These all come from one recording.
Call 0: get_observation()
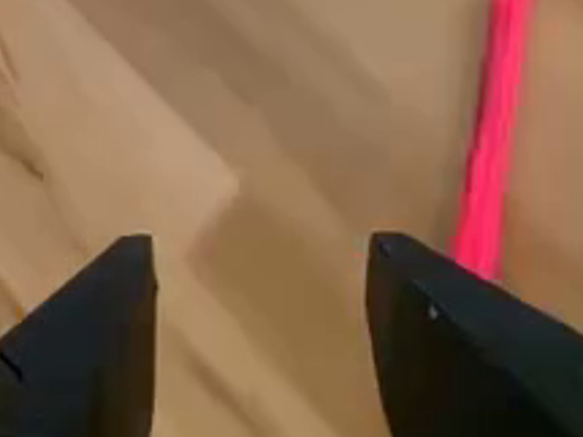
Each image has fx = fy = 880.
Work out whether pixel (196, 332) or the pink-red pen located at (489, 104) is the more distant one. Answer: Pixel (196, 332)
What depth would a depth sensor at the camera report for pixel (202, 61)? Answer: 27.9 centimeters
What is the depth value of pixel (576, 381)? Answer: 7.2 centimeters
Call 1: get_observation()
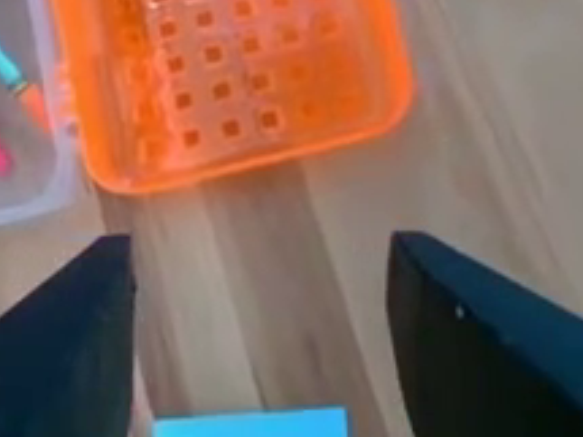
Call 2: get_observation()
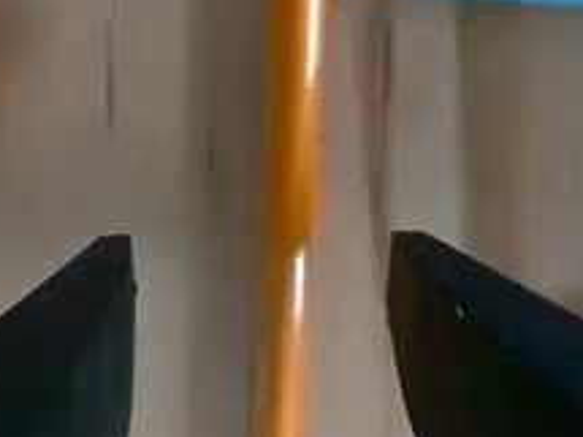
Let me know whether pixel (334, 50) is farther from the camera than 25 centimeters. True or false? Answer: False
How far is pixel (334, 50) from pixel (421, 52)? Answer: 1.2 centimeters
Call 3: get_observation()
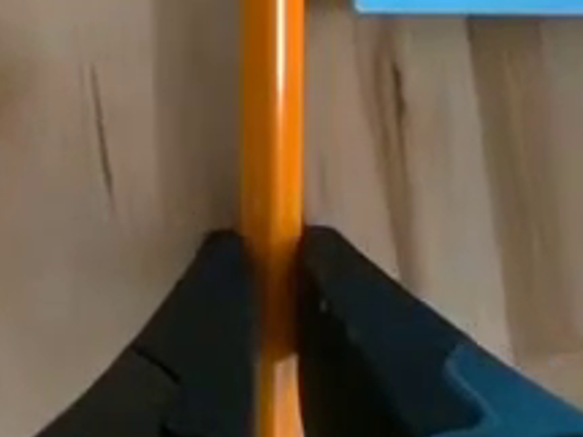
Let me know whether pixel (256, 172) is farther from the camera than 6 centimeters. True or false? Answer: True
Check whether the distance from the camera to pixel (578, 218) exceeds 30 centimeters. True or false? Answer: False
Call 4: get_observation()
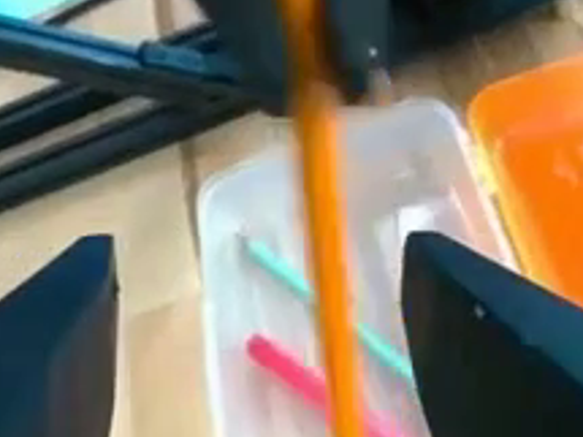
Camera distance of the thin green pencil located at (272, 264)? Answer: 43.0 centimeters
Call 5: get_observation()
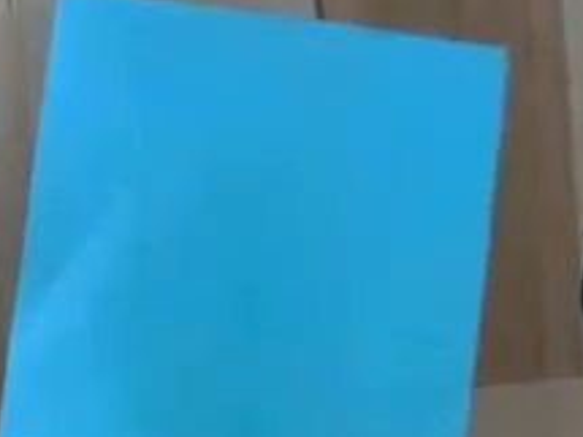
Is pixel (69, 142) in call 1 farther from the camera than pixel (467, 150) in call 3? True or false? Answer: True
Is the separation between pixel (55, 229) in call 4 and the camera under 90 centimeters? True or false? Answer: True
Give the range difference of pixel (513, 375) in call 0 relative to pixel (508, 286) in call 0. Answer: -18.2 centimeters
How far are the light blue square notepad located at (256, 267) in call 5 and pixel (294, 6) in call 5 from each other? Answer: 4.5 centimeters
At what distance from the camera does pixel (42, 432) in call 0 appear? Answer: 6.1 centimeters
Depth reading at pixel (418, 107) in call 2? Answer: 12.0 centimeters
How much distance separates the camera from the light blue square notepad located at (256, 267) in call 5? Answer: 14.0 centimeters
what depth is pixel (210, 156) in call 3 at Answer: 10.6 centimeters
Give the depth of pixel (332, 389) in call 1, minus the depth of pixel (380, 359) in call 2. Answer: 22.5 centimeters
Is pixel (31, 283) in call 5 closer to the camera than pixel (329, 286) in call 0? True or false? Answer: True
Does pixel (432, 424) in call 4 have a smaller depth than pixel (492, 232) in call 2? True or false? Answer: True
